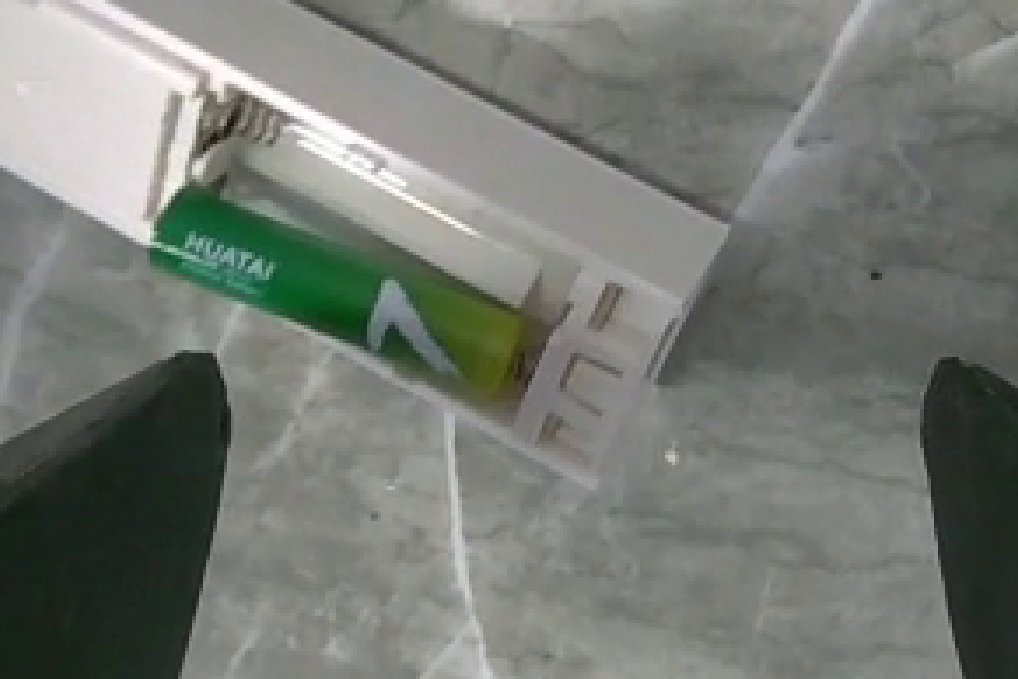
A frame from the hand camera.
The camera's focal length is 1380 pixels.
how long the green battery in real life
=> 4.4 centimetres.
